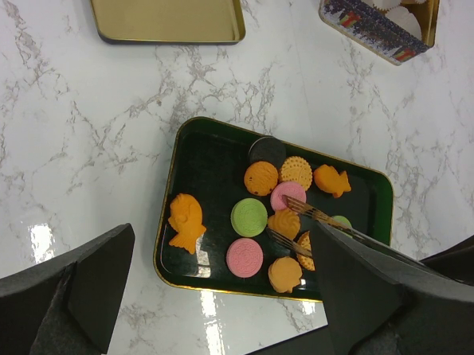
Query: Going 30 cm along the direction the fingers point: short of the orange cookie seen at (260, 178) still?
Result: no
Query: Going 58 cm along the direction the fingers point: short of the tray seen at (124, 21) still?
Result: no
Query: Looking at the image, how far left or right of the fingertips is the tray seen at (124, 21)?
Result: That's 10.6 cm left.
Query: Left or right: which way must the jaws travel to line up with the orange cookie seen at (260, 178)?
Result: Easy: right.
